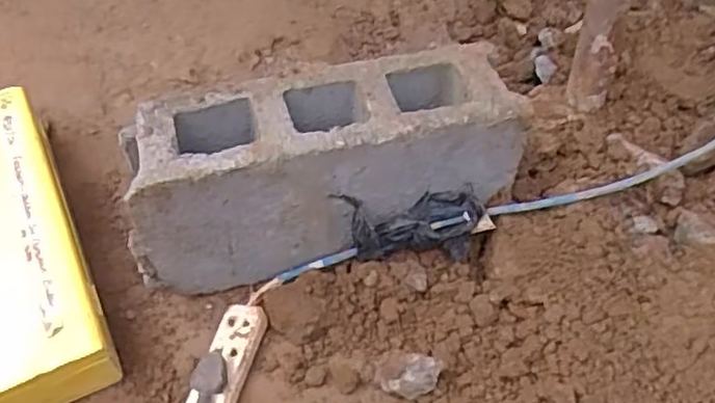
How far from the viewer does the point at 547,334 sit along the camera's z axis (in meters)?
0.647

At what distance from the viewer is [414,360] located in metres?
0.641

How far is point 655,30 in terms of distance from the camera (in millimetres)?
923

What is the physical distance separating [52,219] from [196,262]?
0.155m

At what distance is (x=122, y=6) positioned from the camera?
1070mm

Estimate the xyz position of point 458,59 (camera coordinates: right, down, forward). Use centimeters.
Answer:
(10.5, -14.8, 71.8)

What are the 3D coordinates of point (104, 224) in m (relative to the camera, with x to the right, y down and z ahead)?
(-0.303, 0.028, 0.826)

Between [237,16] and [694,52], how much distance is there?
2.093ft

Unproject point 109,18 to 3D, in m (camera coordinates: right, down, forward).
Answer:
(-0.376, -0.278, 1.047)

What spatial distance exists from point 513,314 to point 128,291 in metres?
0.421

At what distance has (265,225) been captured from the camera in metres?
0.696

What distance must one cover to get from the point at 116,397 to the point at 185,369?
7.2 centimetres

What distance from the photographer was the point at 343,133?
64.3cm

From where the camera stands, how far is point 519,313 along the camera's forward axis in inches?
26.50

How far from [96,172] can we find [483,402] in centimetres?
53.3

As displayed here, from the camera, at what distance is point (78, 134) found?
0.893m

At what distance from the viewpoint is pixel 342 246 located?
744 millimetres

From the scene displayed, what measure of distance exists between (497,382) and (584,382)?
7.9cm

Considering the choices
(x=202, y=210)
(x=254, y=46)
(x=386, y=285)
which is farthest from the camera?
(x=254, y=46)

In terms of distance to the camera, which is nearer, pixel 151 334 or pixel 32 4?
pixel 151 334

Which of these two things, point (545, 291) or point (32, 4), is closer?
point (545, 291)

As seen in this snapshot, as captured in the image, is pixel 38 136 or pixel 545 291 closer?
pixel 545 291

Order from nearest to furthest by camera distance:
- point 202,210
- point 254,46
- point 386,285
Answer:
point 202,210
point 386,285
point 254,46
